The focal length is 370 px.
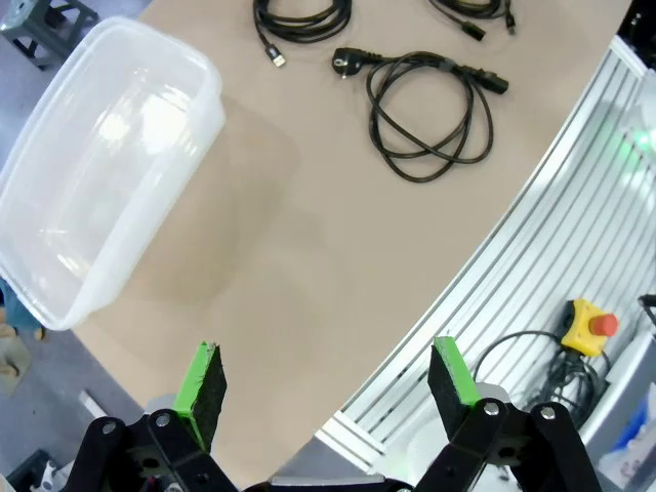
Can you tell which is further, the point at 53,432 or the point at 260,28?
the point at 53,432

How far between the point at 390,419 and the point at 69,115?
66.5 cm

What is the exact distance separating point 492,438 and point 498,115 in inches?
17.50

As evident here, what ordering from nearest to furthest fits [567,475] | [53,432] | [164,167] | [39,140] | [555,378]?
1. [567,475]
2. [164,167]
3. [39,140]
4. [555,378]
5. [53,432]

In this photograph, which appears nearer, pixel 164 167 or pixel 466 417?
pixel 466 417

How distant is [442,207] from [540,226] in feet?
0.887

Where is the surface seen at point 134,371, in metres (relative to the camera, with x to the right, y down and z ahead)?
(-0.254, 0.158, 0.431)

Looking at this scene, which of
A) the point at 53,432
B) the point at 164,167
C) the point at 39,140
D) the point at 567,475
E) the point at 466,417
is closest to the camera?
the point at 567,475

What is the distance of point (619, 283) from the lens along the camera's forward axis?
55.4 cm

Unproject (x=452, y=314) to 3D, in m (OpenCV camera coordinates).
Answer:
(0.202, 0.099, 0.565)

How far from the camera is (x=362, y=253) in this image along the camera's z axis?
0.424 m

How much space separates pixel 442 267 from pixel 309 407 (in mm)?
231

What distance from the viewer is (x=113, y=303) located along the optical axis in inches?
17.10

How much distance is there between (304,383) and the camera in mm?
422

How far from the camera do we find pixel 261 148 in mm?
431

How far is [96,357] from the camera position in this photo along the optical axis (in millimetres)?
433

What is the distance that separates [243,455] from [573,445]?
44.5 cm

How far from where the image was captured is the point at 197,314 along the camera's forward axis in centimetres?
42.9

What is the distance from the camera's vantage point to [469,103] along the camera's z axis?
414 millimetres

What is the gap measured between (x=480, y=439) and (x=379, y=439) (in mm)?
556

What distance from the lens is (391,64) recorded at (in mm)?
427

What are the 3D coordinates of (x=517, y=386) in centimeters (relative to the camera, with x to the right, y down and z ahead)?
(33.2, 23.4, 55.8)

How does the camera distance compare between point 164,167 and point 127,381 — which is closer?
point 164,167
